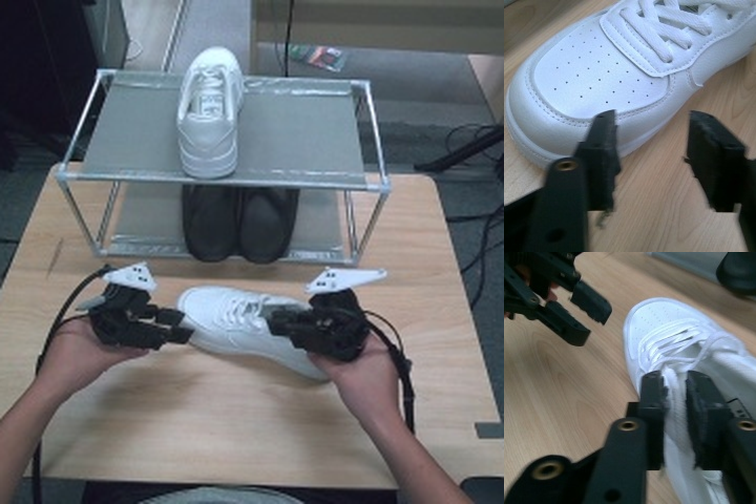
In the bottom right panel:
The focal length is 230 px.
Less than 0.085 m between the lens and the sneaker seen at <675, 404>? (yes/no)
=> no
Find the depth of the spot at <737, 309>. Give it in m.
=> The spot at <737, 309> sits about 0.262 m away.
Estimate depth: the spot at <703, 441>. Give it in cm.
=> Maybe 7.7 cm.
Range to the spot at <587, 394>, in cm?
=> Maybe 27.3 cm.
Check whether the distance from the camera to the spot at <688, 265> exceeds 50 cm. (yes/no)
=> no
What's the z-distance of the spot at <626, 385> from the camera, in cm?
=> Its depth is about 25.9 cm.
